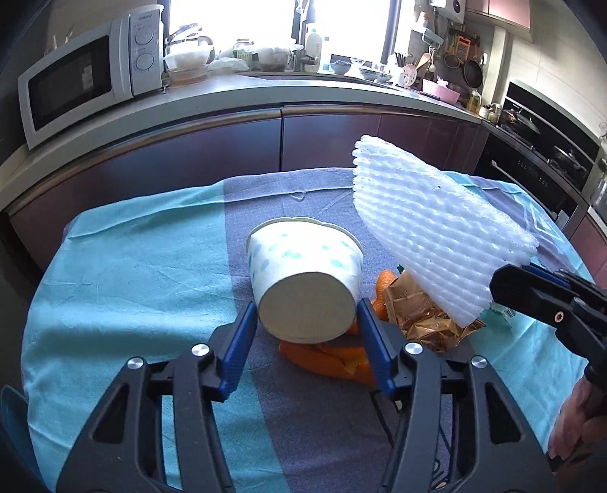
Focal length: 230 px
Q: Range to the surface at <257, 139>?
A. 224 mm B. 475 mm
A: B. 475 mm
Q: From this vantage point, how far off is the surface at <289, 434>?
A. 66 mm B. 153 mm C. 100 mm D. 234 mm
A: C. 100 mm
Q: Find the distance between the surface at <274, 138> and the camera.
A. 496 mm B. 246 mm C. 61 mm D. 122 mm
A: A. 496 mm
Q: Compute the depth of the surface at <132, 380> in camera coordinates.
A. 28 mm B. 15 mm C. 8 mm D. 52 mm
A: D. 52 mm
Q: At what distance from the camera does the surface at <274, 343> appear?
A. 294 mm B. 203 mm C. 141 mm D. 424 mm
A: C. 141 mm
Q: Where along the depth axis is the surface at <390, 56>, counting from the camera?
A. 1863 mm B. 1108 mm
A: B. 1108 mm
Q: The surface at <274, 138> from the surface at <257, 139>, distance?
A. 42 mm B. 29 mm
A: A. 42 mm
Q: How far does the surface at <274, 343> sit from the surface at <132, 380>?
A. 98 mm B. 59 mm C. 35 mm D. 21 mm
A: A. 98 mm
